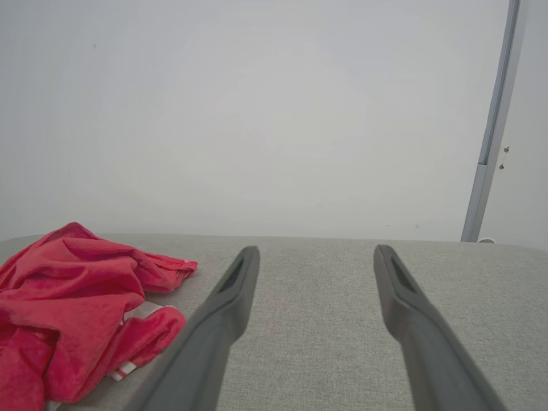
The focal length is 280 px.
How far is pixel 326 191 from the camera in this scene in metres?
0.62

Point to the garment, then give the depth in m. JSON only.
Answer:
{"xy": [53, 308], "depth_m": 0.227}

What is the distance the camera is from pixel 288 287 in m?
0.35

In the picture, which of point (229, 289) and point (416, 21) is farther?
point (416, 21)

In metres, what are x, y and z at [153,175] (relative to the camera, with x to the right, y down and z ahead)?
(-0.268, -0.067, 0.676)

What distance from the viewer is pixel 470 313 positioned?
290mm

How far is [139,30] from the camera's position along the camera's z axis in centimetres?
56.6

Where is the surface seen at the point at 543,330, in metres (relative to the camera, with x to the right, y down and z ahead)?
(0.280, 0.131, 0.258)

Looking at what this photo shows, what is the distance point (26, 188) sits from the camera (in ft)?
2.47

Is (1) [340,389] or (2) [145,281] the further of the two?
(2) [145,281]

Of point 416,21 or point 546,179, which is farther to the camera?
point 546,179

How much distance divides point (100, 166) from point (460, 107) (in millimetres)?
780

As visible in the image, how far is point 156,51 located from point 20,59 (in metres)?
0.30

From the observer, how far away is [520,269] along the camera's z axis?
364mm

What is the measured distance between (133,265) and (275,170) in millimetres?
387

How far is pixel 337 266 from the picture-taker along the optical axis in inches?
15.35

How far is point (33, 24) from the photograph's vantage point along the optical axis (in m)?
0.59

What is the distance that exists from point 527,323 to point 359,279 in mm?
185
